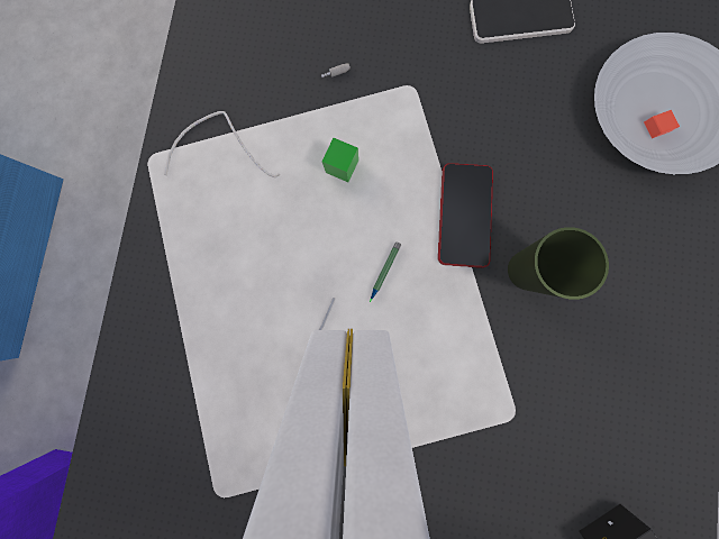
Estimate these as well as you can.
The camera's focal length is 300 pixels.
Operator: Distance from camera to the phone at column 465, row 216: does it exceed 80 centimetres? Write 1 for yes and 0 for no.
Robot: 0
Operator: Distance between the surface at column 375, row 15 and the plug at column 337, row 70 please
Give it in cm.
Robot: 11.1 centimetres.
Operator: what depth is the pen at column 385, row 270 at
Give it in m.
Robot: 0.396 metres.
